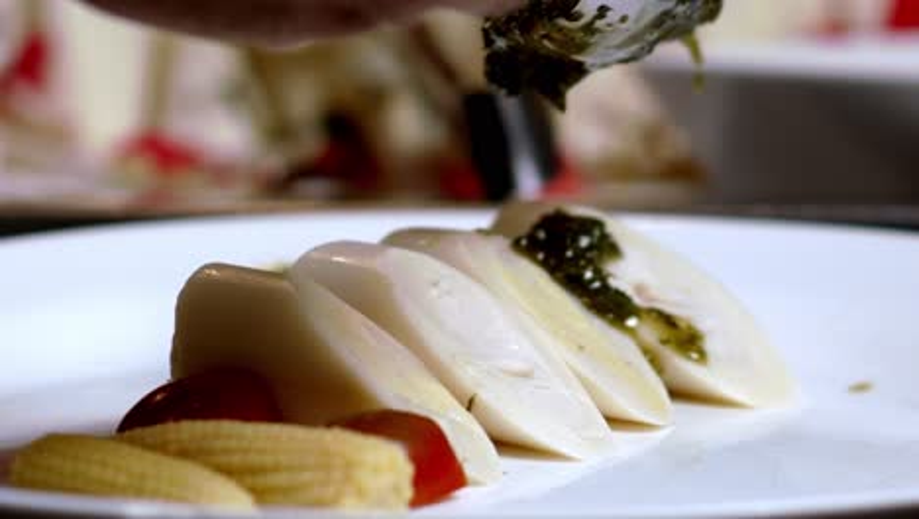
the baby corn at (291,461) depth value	0.429 m
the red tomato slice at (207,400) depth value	0.474 m
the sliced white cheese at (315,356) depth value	0.472 m
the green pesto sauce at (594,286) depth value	0.541 m
